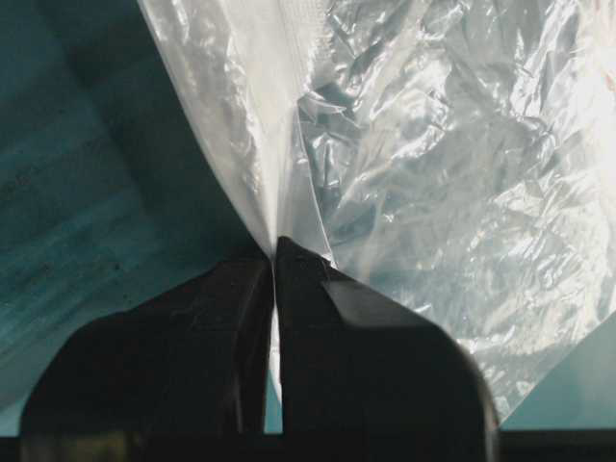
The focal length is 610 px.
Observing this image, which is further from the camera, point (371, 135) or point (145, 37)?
point (371, 135)

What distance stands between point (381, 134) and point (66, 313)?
0.315 feet

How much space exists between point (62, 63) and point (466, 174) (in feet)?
0.410

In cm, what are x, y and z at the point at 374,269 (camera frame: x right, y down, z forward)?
(2.3, 1.3, 18.3)

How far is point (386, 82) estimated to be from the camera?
0.170 m

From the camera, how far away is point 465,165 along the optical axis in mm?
189

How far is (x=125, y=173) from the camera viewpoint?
124 mm

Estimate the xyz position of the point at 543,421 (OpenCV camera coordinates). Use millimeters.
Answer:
(101, 79, 249)

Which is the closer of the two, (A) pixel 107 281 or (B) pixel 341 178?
(A) pixel 107 281

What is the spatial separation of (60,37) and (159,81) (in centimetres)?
2.7

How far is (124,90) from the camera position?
118 mm

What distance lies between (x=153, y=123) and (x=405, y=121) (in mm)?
80

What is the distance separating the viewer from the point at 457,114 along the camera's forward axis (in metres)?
0.184

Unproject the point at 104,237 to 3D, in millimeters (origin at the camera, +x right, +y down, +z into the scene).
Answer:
(-39, 2, 124)

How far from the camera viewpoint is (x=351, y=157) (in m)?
0.170

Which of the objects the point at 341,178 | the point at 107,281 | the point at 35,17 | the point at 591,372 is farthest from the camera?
the point at 591,372

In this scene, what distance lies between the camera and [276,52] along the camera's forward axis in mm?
156

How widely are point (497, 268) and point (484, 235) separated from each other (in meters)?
0.013

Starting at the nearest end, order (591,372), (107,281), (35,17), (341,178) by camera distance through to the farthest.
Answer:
(35,17), (107,281), (341,178), (591,372)

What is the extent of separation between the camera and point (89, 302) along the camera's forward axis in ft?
0.413

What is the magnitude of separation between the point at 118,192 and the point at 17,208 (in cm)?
1.9

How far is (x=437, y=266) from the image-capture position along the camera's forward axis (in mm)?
194

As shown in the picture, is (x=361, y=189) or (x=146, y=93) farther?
(x=361, y=189)
